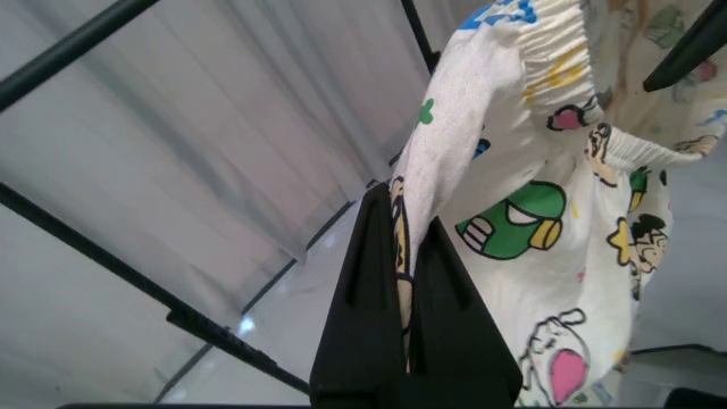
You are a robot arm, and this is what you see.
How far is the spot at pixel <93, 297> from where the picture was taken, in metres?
~1.27 meters
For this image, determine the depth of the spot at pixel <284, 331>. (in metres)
~1.49 meters
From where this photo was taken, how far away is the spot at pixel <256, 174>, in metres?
~1.52 meters
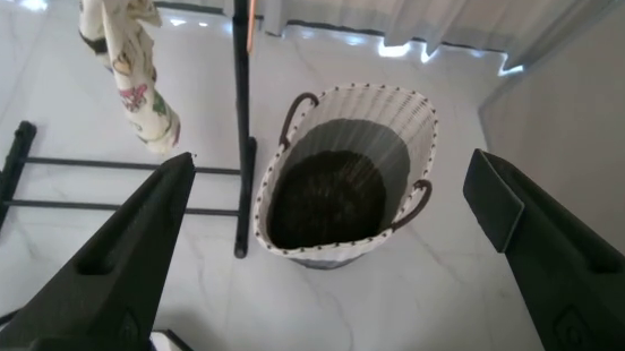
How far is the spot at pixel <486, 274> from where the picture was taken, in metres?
~1.22 meters
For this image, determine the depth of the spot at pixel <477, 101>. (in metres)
~1.52 meters
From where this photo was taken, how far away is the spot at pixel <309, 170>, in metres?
~1.17 meters
